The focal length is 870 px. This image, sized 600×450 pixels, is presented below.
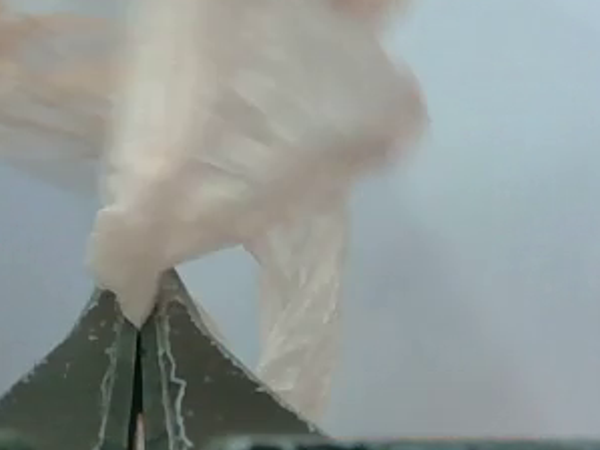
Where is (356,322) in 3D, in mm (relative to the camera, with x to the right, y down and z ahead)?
(55, 103, 957)

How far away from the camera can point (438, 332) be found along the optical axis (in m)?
0.898

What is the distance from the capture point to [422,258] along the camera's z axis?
0.886 metres

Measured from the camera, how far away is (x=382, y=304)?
0.930 metres

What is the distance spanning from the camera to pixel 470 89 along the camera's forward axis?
805 millimetres

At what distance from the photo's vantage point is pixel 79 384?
89 millimetres

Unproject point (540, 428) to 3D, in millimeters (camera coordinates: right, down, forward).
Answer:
(216, 187, 860)

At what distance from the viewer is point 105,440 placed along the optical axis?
0.251 feet

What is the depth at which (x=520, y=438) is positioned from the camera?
87.3cm

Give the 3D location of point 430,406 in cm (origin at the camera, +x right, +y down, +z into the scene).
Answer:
(12.7, 18.4, 92.9)

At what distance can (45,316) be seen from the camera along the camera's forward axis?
1.091m

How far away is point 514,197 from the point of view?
81.0 cm
